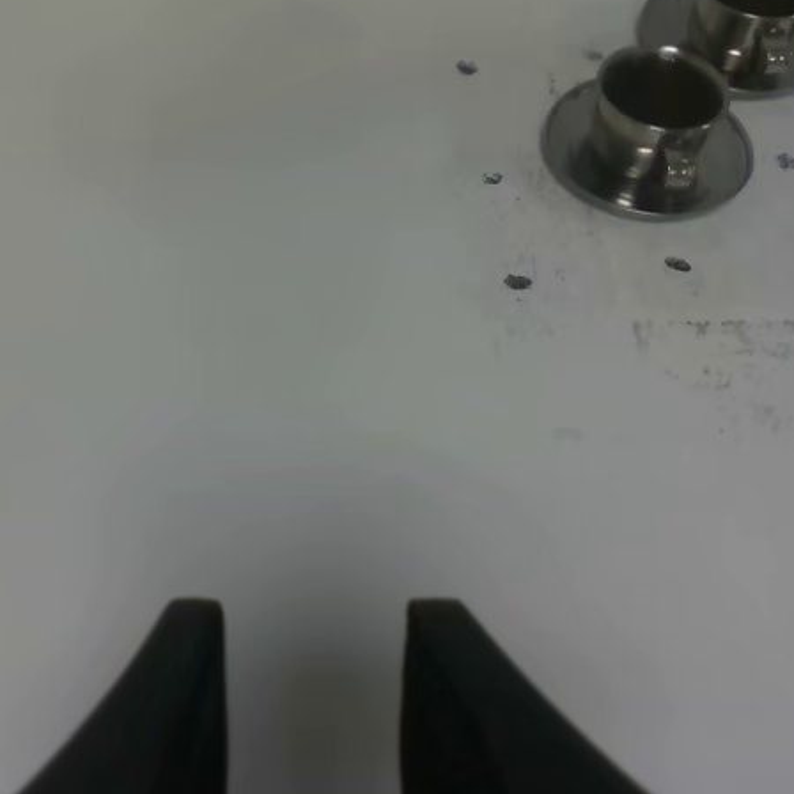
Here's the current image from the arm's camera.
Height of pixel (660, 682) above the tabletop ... 0.0 cm
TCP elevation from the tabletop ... 23.7 cm
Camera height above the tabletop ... 35.6 cm
